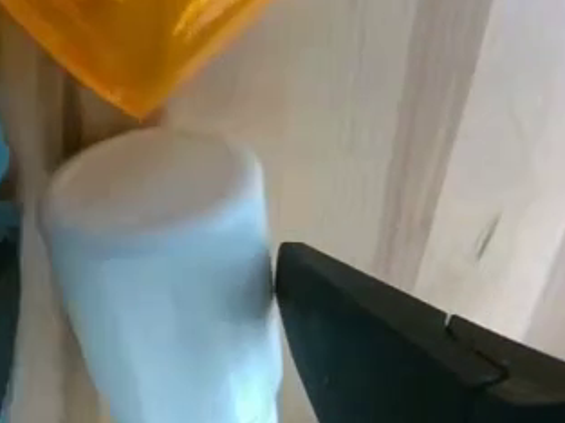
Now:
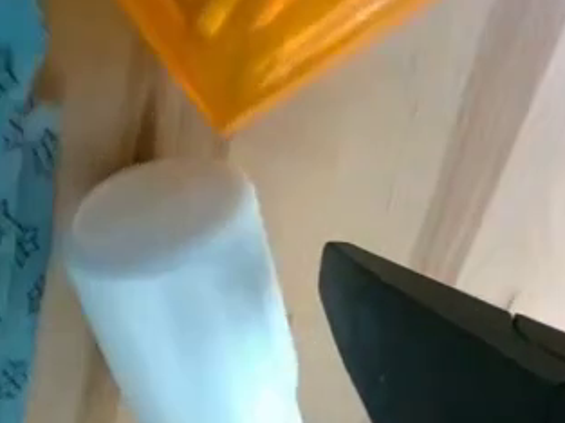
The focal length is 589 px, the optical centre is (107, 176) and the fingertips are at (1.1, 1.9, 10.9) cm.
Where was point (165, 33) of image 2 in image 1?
[59, 24]
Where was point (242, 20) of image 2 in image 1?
out of view
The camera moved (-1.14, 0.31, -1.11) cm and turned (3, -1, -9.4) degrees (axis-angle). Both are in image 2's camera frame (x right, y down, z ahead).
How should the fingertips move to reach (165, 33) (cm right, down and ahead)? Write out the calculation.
Match in image 1: (59, 24)
Lens distortion: small
Without the rotation = (59, 24) rotated by (-3, 1, 9.4) degrees = (92, 52)
Shift in x = 92 - 165 = -73 px
Pixels from centre = 92 - 107 = -15 px
Depth = (focal length * move right - pixels from centre * move ahead) / shift = (589 * (-1.14) - (-15) * (-1.11)) / (-73) = (-671.46 - 16.65) / (-73) = -688.11 / (-73) = 9.4 cm
Right of the camera = (x - centre x) * depth / focal length = (165 - 107) * 9.4 / 589 = 0.9 cm
Down from the camera = (y - centre y) * depth / focal length = (33 - 176) * 9.4 / 589 = -2.3 cm
From the fingertips = (right, down, depth) - fingertips = (0.9, -2.3, 9.4) - (1.1, 1.9, 10.9) = (-0.2, -4.2, -1.5) cm
Would the fingertips close on that exact spot? no
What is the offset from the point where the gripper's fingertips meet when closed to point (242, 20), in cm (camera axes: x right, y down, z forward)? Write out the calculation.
Match in image 1: out of view, so can't triangulate
Estimated depth ≈ 9.3 cm
Right of the camera = (x - centre x) * depth / focal length = (242 - 107) * 9.3 / 589 = 2.1 cm
Down from the camera = (y - centre y) * depth / focal length = (20 - 176) * 9.3 / 589 = -2.5 cm
From the fingertips = (right, down, depth) - fingertips = (2.1, -2.5, 9.3) - (1.1, 1.9, 10.9) = (1.0, -4.4, -1.6) cm
Would the fingertips close on that exact spot? no
